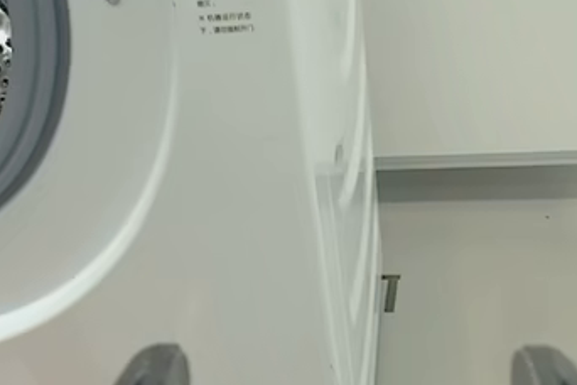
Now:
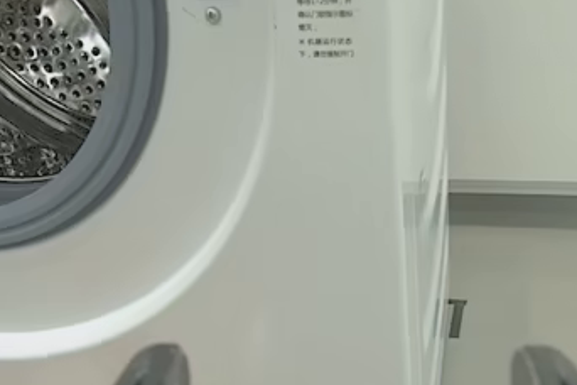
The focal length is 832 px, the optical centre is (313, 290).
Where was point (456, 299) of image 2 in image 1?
[389, 275]
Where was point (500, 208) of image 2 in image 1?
[429, 183]
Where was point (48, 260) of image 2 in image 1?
out of view
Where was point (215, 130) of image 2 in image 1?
[124, 112]
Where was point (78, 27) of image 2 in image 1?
out of view
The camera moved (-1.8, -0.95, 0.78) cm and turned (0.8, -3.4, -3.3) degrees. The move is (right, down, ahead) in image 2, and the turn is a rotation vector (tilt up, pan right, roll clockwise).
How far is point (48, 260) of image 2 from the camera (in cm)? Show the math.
In image 1: out of view, so can't triangulate
Depth ≈ 54.1 cm
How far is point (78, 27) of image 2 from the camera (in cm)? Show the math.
In image 1: out of view, so can't triangulate
Depth ≈ 82.6 cm
